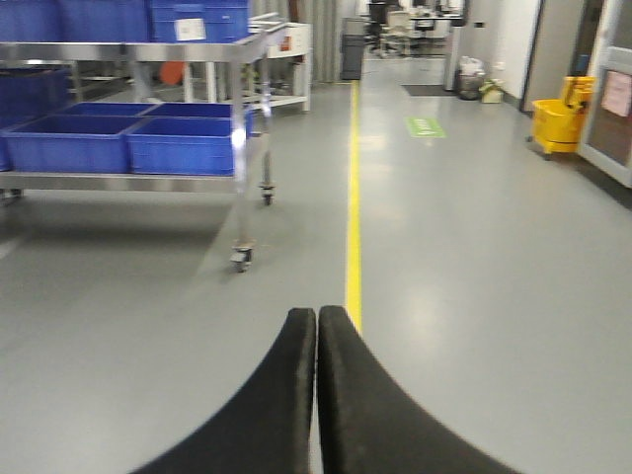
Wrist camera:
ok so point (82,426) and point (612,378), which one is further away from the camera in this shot Point (612,378)
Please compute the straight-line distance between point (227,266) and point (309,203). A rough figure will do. 0.9m
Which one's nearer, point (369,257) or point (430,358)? Point (430,358)
